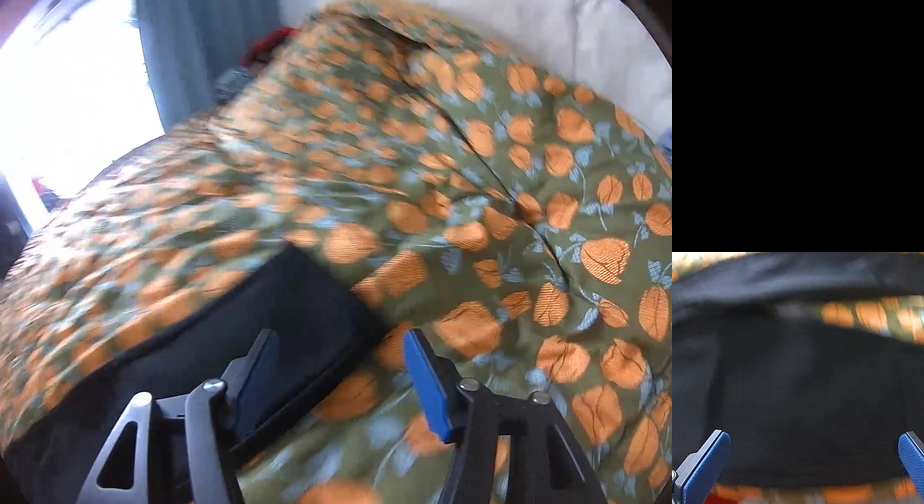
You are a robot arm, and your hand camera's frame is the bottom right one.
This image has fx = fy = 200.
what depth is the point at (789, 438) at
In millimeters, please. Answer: Roughly 191 mm from the viewpoint.
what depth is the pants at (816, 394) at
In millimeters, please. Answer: Roughly 209 mm from the viewpoint.
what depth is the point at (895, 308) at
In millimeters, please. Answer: Roughly 262 mm from the viewpoint.
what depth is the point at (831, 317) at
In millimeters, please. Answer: Roughly 255 mm from the viewpoint.
